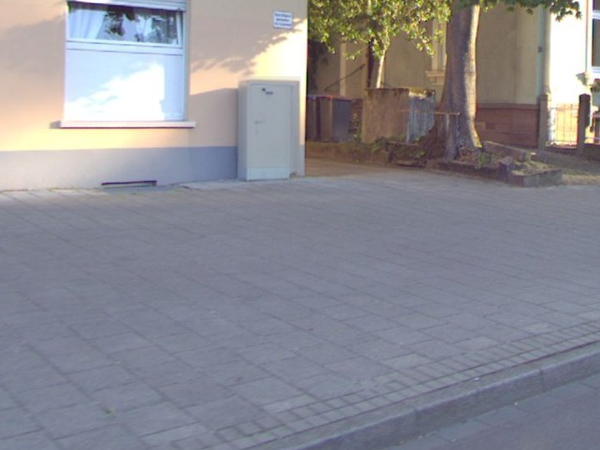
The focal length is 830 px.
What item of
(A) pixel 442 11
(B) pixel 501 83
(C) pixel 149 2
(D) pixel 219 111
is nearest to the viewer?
(C) pixel 149 2

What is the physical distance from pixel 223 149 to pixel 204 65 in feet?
3.98

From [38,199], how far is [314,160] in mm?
7023

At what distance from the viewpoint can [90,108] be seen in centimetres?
1122

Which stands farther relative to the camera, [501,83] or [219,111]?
[501,83]

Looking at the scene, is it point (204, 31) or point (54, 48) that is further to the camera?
point (204, 31)

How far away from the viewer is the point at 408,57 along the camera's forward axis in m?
21.7

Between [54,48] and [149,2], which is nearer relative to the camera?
[54,48]

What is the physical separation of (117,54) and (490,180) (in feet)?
19.7

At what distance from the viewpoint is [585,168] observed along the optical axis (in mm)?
15449

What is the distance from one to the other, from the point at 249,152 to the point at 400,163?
13.1 feet

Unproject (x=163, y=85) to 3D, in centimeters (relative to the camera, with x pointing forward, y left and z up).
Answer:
(1176, 192, 190)

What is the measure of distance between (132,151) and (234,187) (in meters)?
1.47

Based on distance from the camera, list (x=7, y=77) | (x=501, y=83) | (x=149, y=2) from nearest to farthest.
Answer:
1. (x=7, y=77)
2. (x=149, y=2)
3. (x=501, y=83)

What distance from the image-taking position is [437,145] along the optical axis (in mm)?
14468

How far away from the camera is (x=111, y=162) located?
11.3 metres

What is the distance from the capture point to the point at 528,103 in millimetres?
18348

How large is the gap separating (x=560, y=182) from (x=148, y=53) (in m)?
6.75

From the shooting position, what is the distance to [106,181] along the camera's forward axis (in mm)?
11370

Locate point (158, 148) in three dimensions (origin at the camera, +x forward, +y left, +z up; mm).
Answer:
(11668, 1954, 1028)

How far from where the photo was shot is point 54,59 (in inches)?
421

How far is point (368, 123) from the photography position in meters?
16.5

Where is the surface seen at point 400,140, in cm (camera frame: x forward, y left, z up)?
(1551, -188, 153)
